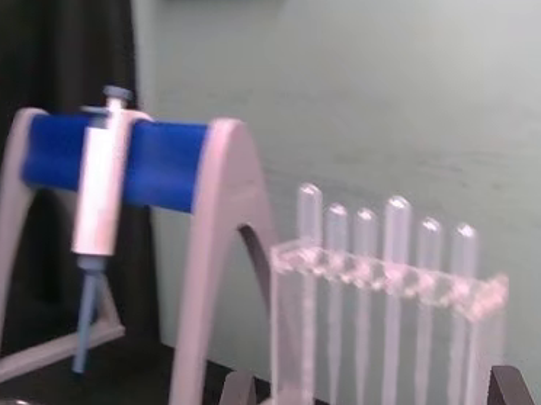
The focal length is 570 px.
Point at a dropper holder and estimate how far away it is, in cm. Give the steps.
Pixel: (396, 331)
Opposite edges: (272, 343), (502, 353)
Apparent span = sqrt((502 - 272)**2 + (353 - 343)**2) = 230 px
Physical span ~ 16.0 cm
Distance from the camera = focal length * physical span / apparent span = 570 * 16.0 / 230 = 39.7 cm
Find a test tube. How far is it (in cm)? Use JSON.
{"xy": [399, 208], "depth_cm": 35.0}
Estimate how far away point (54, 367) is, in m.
0.612
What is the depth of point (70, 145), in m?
0.526
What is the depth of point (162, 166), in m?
0.454
